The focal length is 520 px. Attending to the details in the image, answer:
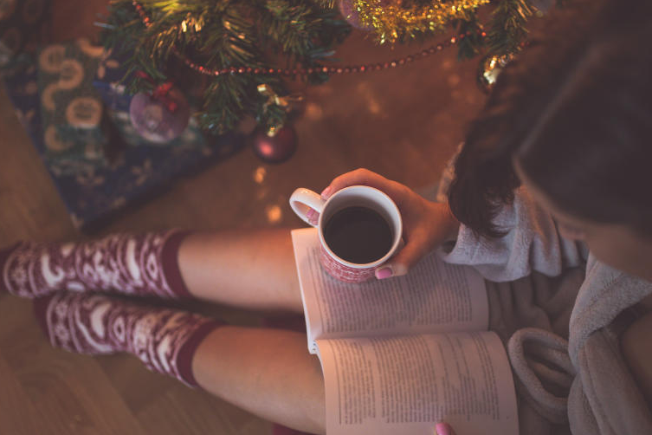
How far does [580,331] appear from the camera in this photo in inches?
24.4

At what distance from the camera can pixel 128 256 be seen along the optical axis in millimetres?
917

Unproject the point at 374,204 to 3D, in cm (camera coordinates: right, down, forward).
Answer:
(6, -2, 63)

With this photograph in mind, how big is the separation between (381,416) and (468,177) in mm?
324

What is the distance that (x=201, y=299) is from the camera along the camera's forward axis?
3.02ft

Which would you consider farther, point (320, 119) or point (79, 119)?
point (320, 119)

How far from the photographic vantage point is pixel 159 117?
2.71 ft

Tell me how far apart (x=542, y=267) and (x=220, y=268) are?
0.49 meters

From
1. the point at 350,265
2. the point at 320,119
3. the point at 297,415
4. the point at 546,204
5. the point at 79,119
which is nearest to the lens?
the point at 546,204

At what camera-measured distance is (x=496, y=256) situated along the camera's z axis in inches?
27.6

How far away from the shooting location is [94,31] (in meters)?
1.14

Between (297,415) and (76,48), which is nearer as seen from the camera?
(297,415)

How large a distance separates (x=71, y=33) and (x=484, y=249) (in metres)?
1.00

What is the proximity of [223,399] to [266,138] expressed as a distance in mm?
493

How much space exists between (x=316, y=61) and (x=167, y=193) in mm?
503

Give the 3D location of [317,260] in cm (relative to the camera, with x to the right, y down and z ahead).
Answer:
(-1, 6, 73)

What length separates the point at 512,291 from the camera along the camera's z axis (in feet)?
2.50

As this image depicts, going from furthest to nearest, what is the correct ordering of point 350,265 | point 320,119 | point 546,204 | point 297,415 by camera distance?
point 320,119
point 297,415
point 350,265
point 546,204

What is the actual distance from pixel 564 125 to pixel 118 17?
65 centimetres

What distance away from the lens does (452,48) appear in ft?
3.72

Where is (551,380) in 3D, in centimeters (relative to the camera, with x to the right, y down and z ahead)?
(30, 22, 69)

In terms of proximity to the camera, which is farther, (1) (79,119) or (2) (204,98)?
(1) (79,119)

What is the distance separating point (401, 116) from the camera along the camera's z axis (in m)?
1.12
